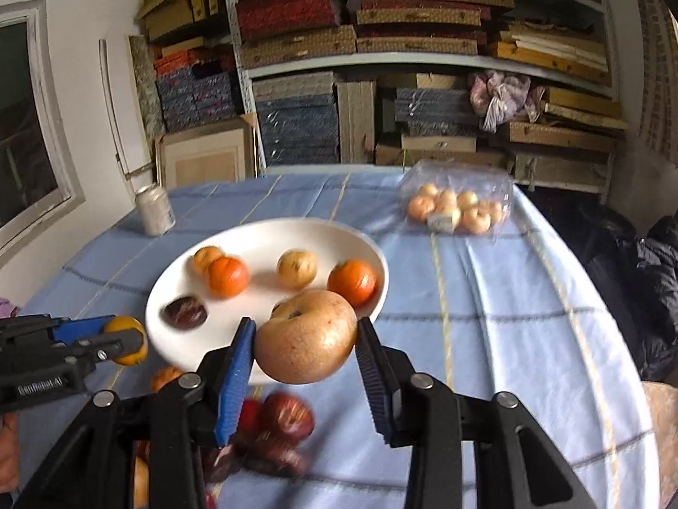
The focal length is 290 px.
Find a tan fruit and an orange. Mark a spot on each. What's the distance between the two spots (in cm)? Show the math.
Tan fruit: pixel (297, 267), depth ≈ 29.9 cm
Orange: pixel (352, 280), depth ≈ 26.6 cm
Gap across the image ≈ 5.2 cm
Depth gap = 29.9 − 26.6 = 3.3 cm
Straight-line distance = √(gap across the image² + depth gap²) = √(5.2² + 3.3²) = 6.2 cm
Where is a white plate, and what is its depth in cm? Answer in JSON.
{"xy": [259, 243], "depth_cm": 39.7}
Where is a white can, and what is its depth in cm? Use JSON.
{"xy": [153, 204], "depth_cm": 48.1}
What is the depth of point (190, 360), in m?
0.229
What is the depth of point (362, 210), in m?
0.477
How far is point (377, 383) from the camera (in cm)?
8.4
